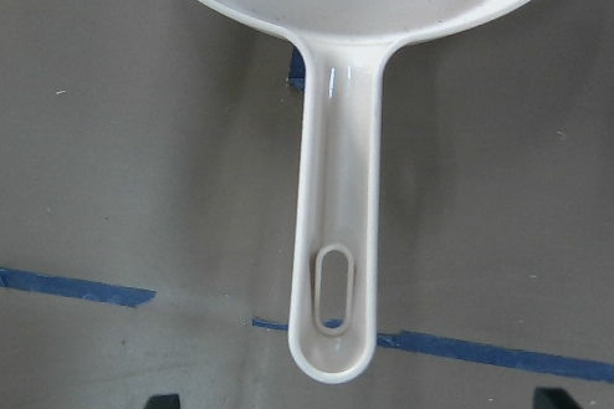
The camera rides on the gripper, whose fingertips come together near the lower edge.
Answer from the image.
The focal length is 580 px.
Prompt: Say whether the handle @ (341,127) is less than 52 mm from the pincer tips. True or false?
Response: false

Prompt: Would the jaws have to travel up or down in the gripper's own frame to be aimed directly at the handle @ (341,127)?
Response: up

